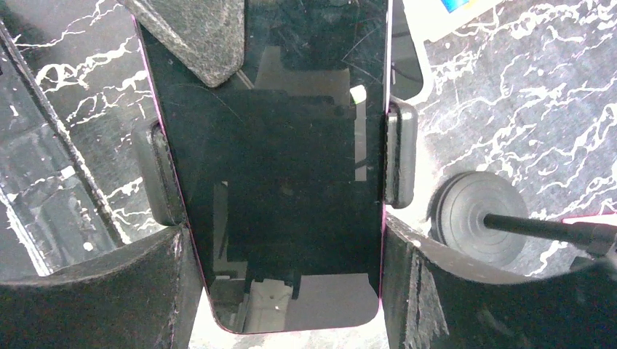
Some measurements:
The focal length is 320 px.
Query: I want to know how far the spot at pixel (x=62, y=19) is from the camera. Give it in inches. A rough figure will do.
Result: 12 inches
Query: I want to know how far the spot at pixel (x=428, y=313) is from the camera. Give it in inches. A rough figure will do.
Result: 3 inches
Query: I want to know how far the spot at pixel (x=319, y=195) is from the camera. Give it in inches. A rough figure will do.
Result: 4 inches
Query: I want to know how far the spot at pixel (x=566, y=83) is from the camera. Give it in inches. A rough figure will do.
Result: 15 inches
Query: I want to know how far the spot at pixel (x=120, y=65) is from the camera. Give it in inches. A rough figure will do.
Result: 13 inches
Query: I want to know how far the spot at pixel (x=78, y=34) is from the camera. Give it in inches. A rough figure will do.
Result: 13 inches
